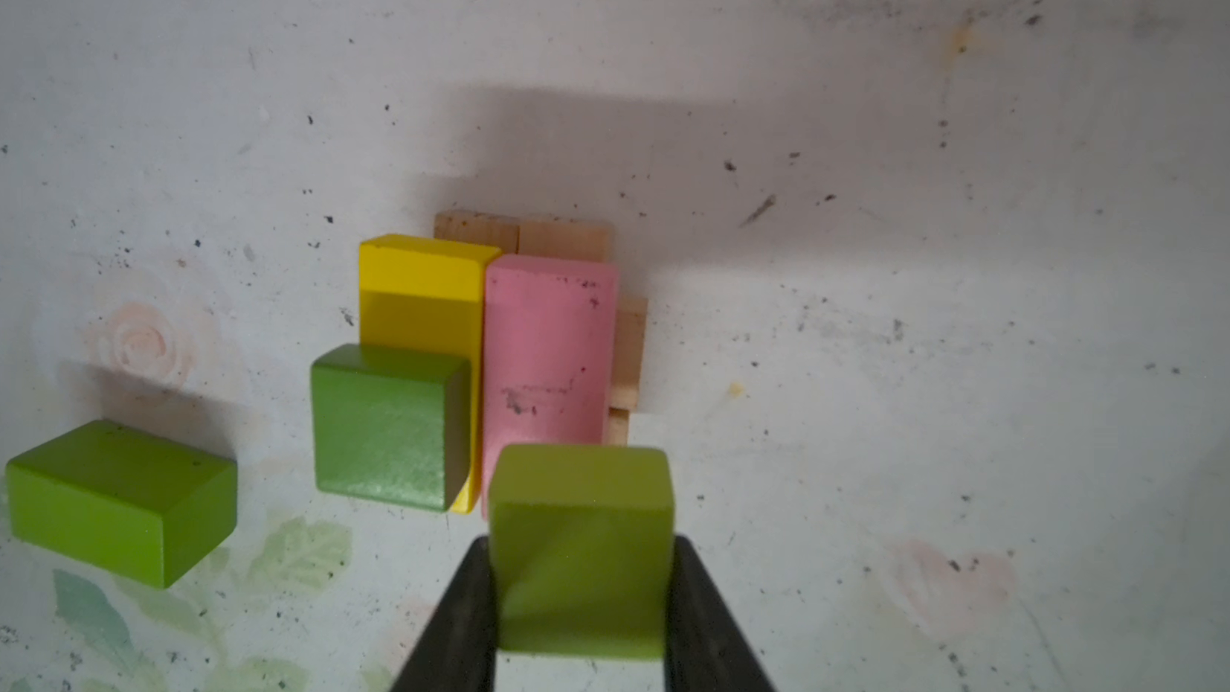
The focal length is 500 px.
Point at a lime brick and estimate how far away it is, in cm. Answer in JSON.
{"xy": [388, 396], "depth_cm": 10.2}
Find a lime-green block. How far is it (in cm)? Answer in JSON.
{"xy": [120, 499], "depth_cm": 16.3}
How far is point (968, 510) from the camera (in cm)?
14.6
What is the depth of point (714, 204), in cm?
14.1
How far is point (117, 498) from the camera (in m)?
0.16
